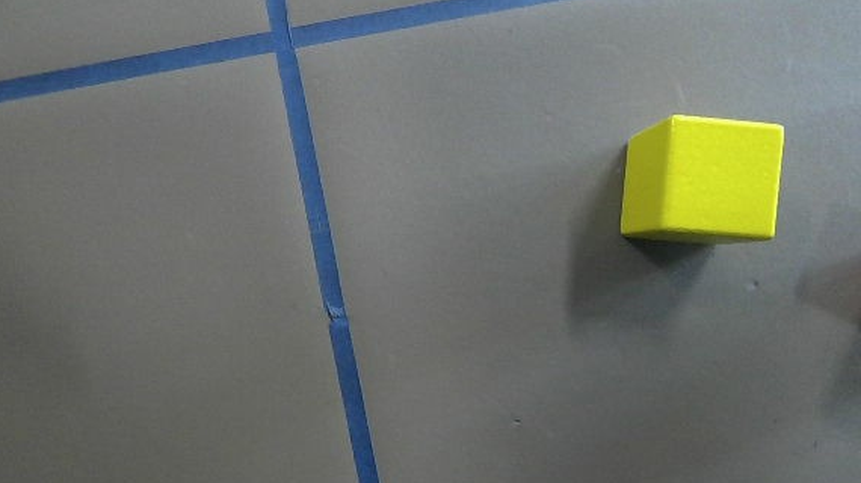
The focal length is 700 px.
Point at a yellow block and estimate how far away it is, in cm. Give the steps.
Pixel: (701, 172)
Edge pixels: (697, 240), (708, 118)
Size in the image = √((708 − 697)² + (240 − 118)²) = 122 px
Real size ≈ 5.1 cm
Depth = focal length × real size / size in the image = 700 × 5.1 / 122 = 29.3 cm
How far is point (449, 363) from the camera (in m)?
0.343
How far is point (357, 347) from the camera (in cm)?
34.2
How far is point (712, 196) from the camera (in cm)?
29.7
